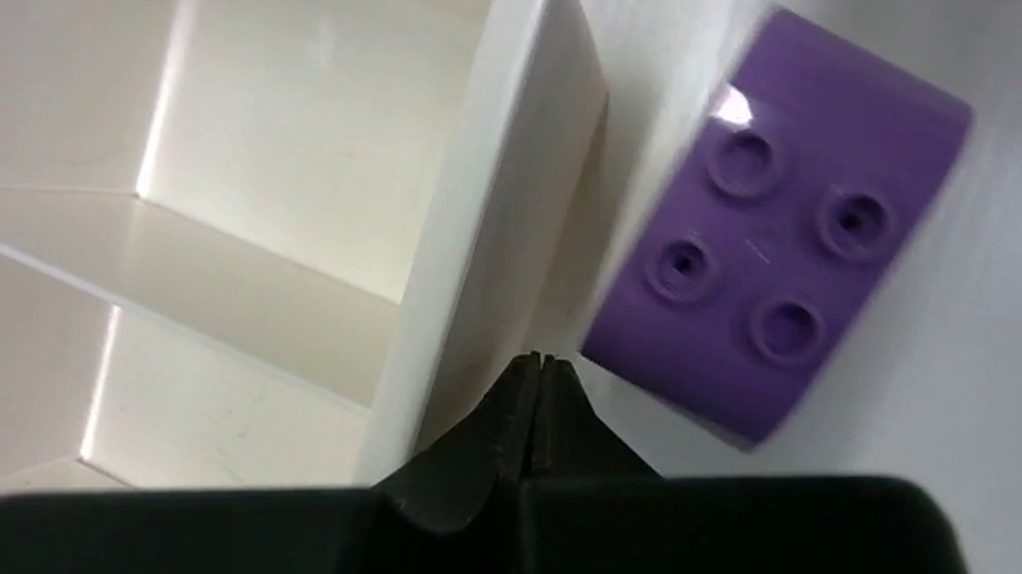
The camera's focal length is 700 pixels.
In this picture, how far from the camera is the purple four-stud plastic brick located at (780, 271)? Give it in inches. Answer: Close to 3.6 in.
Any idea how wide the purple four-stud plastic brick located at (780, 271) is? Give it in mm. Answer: The purple four-stud plastic brick located at (780, 271): about 30 mm.
